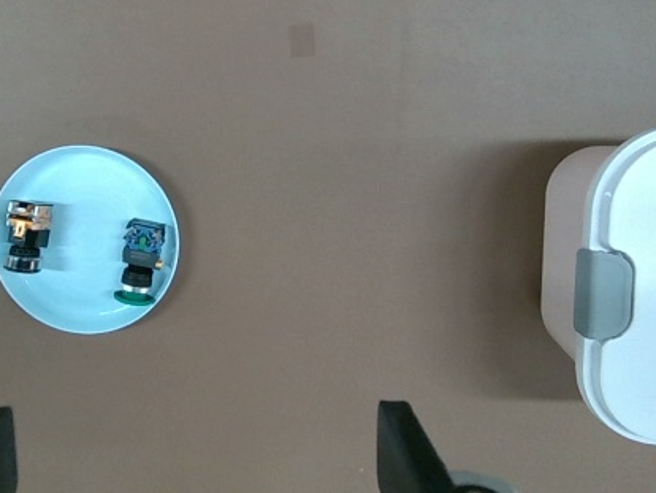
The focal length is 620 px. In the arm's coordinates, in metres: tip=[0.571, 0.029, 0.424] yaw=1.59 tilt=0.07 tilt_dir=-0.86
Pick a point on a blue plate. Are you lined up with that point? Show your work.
Blue plate: pixel (99, 187)
Spot straight below the gripper: (254, 190)
Gap right in the picture ≈ -0.149 m
Gap up in the picture ≈ 0.005 m
Picture right, in the arm's axes = (cos(yaw), sin(yaw)) = (cos(1.59), sin(1.59)) = (-0.019, 1.000)
Picture up, in the arm's axes = (-sin(yaw), cos(yaw)) = (-1.000, -0.019)
Move = gap right × picture right + gap up × picture up = -0.149 × (-0.019, 1.000) + 0.005 × (-1.000, -0.019) = (-0.002, -0.149) m
New position = tip + move = (0.571, 0.029) + (-0.002, -0.149) = (0.569, -0.120) m
Distance to move = √((-0.002)² + (-0.149)²) = 0.149 m
Lined up (within 0.02 m)? 0.149 ≥ 0.02, so no
